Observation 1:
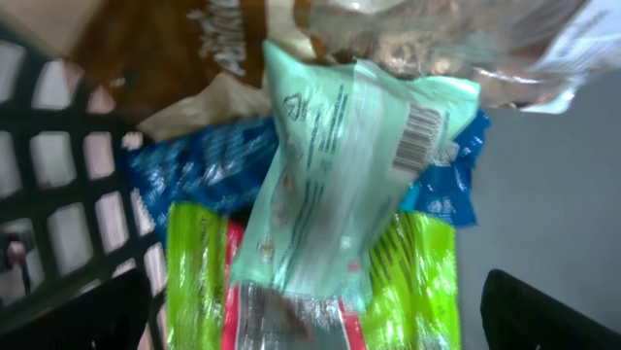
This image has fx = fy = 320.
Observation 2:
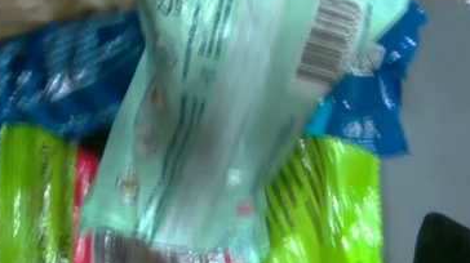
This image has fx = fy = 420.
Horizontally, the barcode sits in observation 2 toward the right.
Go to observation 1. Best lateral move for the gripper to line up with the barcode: right.
